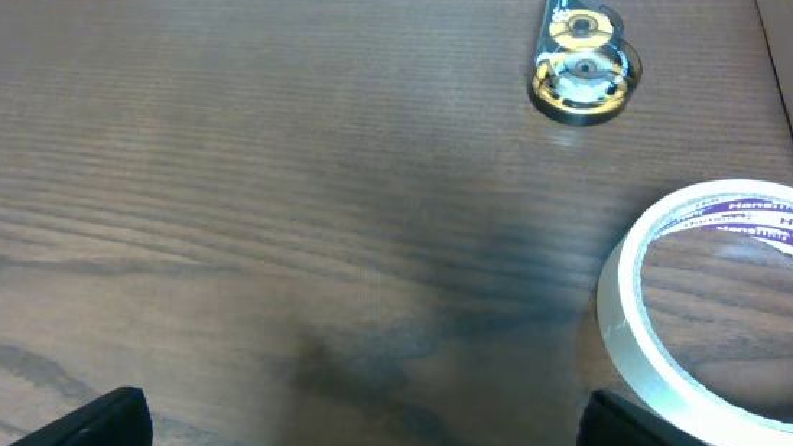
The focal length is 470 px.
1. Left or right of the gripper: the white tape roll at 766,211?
Right
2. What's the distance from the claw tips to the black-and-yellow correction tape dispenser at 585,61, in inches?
7.8 in
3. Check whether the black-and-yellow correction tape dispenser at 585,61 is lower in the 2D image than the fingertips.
No
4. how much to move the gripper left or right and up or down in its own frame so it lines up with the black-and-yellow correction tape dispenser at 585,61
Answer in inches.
Right 4.1 in and up 2.2 in
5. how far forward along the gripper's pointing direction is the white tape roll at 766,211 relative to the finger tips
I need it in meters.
0.086 m
